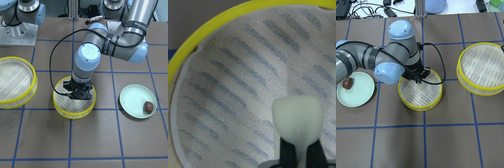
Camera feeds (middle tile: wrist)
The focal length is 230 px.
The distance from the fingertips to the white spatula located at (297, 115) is 3 cm.
